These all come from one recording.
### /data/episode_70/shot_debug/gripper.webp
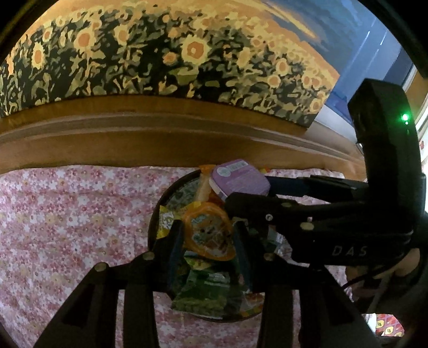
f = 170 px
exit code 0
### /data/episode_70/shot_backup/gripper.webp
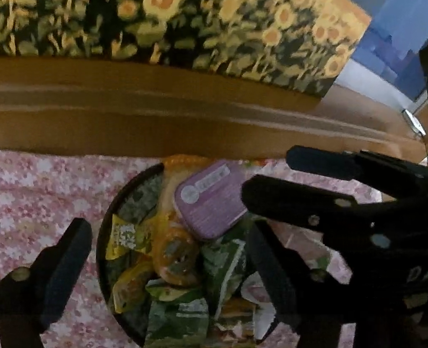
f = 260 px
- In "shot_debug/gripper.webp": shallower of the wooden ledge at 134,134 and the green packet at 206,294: green packet
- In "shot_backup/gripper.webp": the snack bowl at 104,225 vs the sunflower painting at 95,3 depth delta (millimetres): 42
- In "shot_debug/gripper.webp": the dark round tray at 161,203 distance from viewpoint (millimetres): 162
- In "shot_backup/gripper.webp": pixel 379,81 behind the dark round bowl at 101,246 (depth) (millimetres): 241
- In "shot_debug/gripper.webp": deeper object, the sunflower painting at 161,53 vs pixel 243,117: pixel 243,117
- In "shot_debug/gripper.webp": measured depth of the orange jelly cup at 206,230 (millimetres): 118
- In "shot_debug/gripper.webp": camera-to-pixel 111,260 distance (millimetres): 128
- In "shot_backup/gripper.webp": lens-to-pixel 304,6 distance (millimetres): 185
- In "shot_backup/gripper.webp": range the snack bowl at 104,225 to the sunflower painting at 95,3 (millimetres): 162
